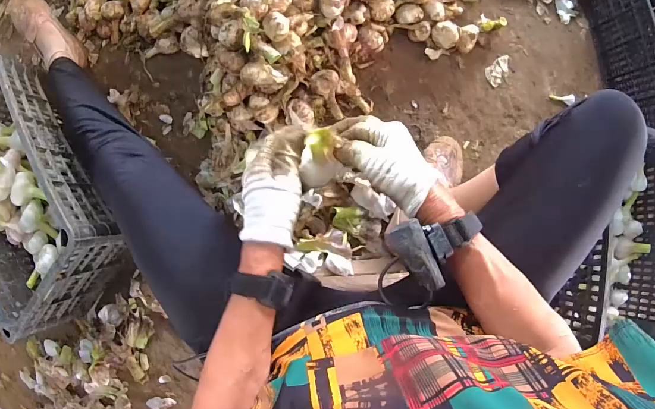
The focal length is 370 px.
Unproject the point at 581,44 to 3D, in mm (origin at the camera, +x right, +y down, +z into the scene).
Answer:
(641, -392, 697)

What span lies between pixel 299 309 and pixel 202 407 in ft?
0.493

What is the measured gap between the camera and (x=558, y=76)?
2.305ft

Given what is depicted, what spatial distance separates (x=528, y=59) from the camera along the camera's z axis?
2.271ft

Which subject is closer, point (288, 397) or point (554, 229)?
point (288, 397)

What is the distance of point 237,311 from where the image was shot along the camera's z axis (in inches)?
13.29

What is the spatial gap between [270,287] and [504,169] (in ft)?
1.048

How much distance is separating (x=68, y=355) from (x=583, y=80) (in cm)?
133.6

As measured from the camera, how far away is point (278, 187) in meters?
0.354

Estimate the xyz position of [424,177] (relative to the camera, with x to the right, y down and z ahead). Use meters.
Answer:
(0.093, -0.025, 0.342)

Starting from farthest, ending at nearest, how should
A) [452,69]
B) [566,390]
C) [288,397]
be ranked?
[452,69] > [288,397] > [566,390]

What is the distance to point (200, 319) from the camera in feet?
1.339

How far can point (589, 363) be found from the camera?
0.730 ft

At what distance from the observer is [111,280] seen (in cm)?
61.6

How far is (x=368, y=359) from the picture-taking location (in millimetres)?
283

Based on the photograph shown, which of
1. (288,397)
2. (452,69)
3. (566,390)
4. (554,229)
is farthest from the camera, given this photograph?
(452,69)

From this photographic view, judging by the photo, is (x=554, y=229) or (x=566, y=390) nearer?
(x=566, y=390)

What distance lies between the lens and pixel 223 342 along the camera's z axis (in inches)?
13.00

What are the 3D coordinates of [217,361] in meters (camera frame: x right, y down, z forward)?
(-0.108, 0.154, 0.324)

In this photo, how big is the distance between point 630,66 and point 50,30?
1267mm

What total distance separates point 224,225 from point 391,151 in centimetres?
19.9

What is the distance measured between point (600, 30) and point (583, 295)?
0.661m

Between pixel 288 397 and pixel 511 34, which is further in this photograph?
pixel 511 34
